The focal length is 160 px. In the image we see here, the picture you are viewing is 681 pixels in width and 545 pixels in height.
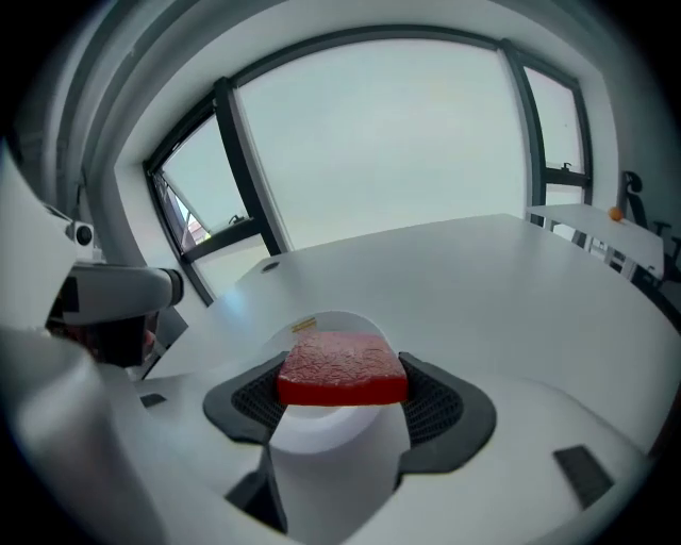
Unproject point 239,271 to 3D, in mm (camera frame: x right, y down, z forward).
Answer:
(-724, 1, 1021)

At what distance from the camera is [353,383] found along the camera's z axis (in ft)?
0.208

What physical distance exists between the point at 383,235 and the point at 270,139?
0.755 m

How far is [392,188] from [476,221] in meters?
0.456

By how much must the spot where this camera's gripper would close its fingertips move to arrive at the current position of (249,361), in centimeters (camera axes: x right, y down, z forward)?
(-10.9, 5.8, 6.2)

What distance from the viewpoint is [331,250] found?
443mm

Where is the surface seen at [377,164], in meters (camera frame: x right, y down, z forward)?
(0.162, -0.507, 0.670)

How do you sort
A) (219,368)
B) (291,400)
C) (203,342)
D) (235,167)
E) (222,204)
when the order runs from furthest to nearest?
(222,204), (235,167), (203,342), (219,368), (291,400)

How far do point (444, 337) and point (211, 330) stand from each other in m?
0.365

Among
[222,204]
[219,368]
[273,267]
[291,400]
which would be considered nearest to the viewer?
[291,400]

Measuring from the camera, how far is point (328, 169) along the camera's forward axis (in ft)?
2.291

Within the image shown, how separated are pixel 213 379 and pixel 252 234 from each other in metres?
0.815

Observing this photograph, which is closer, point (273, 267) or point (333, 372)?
point (333, 372)

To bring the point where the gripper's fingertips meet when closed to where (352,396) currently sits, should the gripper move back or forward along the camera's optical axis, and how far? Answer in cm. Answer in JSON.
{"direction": "back", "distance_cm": 4.4}

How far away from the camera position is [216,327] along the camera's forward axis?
0.815ft

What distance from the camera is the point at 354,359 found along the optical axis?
0.255 ft

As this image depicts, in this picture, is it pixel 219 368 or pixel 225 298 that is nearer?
pixel 219 368

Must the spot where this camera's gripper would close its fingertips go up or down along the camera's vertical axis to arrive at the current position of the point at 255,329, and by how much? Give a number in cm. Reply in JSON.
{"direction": "down", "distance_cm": 3.6}

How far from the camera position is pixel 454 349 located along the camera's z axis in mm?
123

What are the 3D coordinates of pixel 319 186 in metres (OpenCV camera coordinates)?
(-0.115, -0.422, 0.741)

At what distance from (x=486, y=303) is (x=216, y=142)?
132.7 centimetres

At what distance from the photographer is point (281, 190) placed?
75.7 cm

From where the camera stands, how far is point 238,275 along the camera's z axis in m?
1.037

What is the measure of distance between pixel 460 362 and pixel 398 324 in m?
0.075

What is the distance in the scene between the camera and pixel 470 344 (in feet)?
0.395

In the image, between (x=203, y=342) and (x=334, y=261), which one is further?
(x=334, y=261)

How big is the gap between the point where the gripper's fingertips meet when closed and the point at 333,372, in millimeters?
38
